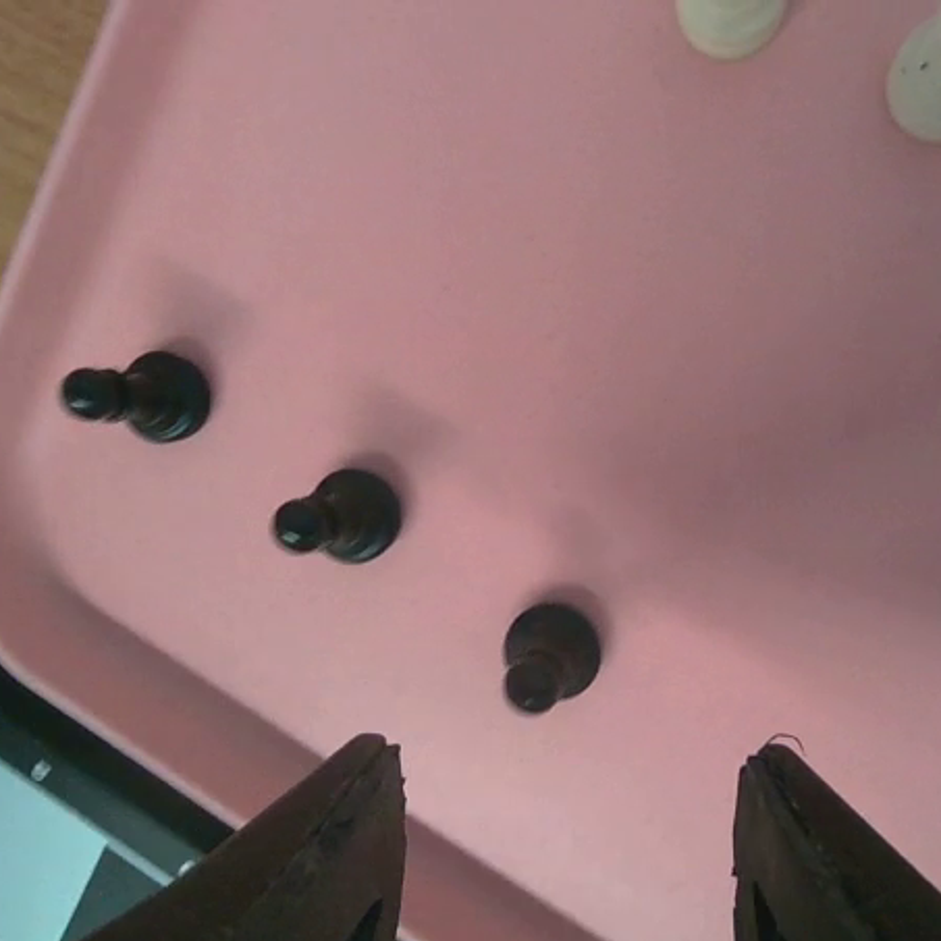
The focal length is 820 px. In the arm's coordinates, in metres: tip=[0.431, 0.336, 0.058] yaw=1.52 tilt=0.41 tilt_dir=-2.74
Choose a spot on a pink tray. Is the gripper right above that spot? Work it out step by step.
Pink tray: pixel (854, 404)
Where the gripper would land: (620, 688)
Gap right in the image ≈ 0.035 m
Gap up in the image ≈ 0.046 m
Image right, in the arm's axes = (cos(yaw), sin(yaw)) = (cos(1.52), sin(1.52)) = (0.051, 0.999)
Image up, in the arm's axes = (-sin(yaw), cos(yaw)) = (-0.999, 0.051)
Move = gap right × image right + gap up × image up = 0.035 × (0.051, 0.999) + 0.046 × (-0.999, 0.051) = (-0.044, 0.037) m
Target = tip + move = (0.431, 0.336) + (-0.044, 0.037) = (0.387, 0.373) m
Distance to move = √((-0.044)² + 0.037²) = 0.057 m
Lined up (within 0.02 m)? 0.057 ≥ 0.02, so no
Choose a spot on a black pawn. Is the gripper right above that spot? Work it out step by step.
Black pawn: pixel (158, 395)
Where the gripper would land: (620, 688)
Gap right in the image ≈ -0.074 m
Gap up in the image ≈ 0.046 m
Image right, in the arm's axes = (cos(yaw), sin(yaw)) = (cos(1.52), sin(1.52)) = (0.051, 0.999)
Image up, in the arm's axes = (-sin(yaw), cos(yaw)) = (-0.999, 0.051)
Move = gap right × image right + gap up × image up = -0.074 × (0.051, 0.999) + 0.046 × (-0.999, 0.051) = (-0.050, -0.072) m
Target = tip + move = (0.431, 0.336) + (-0.050, -0.072) = (0.381, 0.264) m
Distance to move = √((-0.050)² + (-0.072)²) = 0.088 m
Lined up (within 0.02 m)? 0.088 ≥ 0.02, so no
